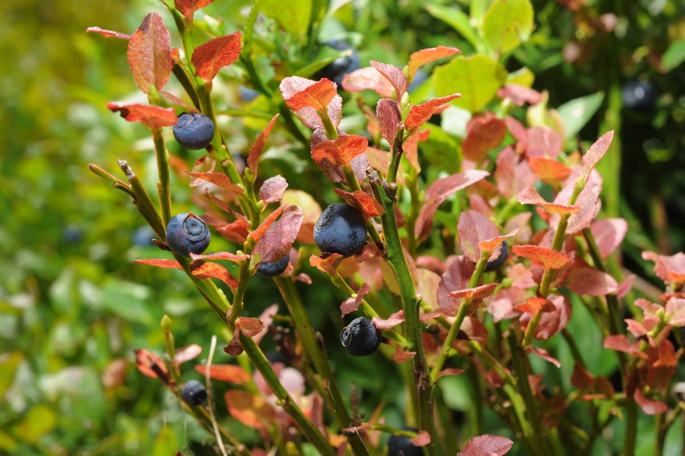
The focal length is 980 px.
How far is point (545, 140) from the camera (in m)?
0.20
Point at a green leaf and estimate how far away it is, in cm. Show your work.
Pixel: (469, 80)
Edge pixels: (432, 83), (506, 78)
Size in pixels = sqrt((506 - 432)^2 + (83 - 78)^2) = 74 px
Real size ≈ 1.6 cm
Depth = focal length * real size / size in pixels = 980 * 1.6 / 74 = 21.2 cm
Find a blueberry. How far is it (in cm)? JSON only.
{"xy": [340, 230], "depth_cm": 14.7}
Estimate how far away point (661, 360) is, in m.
0.18
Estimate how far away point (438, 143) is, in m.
0.21
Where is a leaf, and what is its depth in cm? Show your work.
Pixel: (150, 54)
Edge pixels: (148, 91), (152, 13)
Size in pixels = sqrt((152 - 148)^2 + (91 - 13)^2) = 78 px
Real size ≈ 1.2 cm
Depth = focal length * real size / size in pixels = 980 * 1.2 / 78 = 15.1 cm
